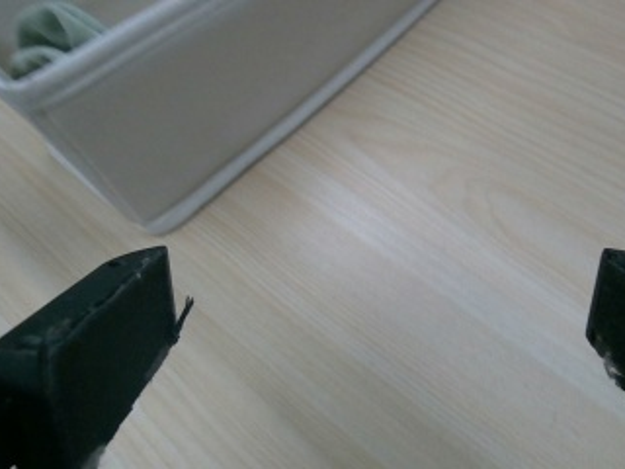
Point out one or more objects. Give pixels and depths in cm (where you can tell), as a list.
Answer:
- cloth [45,32]
- bin wall [221,108]: 21.2 cm

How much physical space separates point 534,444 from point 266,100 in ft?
0.696

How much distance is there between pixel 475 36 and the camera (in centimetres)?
29.9

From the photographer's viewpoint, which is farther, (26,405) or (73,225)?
(73,225)

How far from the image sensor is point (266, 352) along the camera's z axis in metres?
0.205

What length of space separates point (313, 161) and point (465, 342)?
5.21 inches

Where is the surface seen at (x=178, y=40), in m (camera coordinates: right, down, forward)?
(-0.053, -0.078, 0.173)

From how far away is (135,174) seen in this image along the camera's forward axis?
0.655ft

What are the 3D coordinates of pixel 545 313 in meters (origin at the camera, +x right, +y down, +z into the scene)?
(0.117, 0.040, 0.203)

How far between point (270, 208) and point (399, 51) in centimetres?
15.1

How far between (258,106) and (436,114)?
0.373 ft

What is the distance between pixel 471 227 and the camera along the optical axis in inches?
8.96

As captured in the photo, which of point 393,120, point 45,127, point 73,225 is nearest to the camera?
point 45,127

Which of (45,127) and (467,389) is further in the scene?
(467,389)

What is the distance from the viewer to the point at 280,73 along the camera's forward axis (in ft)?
0.752

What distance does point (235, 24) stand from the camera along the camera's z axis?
18.8 cm

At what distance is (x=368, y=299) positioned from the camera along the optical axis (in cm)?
21.3

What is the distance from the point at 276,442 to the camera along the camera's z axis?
187mm
